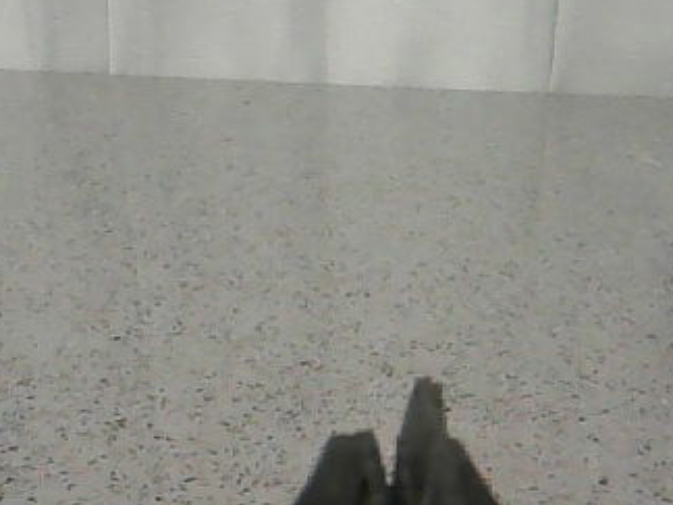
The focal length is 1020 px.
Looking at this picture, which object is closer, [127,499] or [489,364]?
[127,499]

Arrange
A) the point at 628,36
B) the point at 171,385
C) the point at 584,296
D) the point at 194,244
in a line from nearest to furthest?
the point at 171,385
the point at 584,296
the point at 194,244
the point at 628,36

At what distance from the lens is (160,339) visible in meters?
0.358

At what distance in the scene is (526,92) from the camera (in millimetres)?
722

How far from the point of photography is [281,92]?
2.331 ft

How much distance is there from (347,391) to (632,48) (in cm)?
46.8

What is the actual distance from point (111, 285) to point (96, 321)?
0.104ft

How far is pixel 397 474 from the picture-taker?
12.3 cm

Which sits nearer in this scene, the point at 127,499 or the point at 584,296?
the point at 127,499

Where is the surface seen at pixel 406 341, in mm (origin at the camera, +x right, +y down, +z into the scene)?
(24, 31, 355)

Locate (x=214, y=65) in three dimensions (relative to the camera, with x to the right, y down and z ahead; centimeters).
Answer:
(-8.6, -13.4, 74.2)

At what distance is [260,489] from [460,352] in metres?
0.100

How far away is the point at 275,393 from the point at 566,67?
464mm

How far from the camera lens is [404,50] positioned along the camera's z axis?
72.5 centimetres

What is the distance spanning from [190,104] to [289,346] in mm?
355

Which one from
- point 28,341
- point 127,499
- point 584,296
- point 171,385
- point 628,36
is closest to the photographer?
point 127,499

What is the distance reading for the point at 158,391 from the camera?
32.4 centimetres

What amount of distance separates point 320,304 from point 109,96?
1.176 feet

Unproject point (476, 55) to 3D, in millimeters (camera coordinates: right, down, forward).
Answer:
(99, -139, 718)

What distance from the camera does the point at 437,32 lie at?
2.350ft

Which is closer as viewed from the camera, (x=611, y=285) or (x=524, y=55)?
(x=611, y=285)

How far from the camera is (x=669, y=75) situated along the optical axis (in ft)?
2.317

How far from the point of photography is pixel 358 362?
1.122 feet
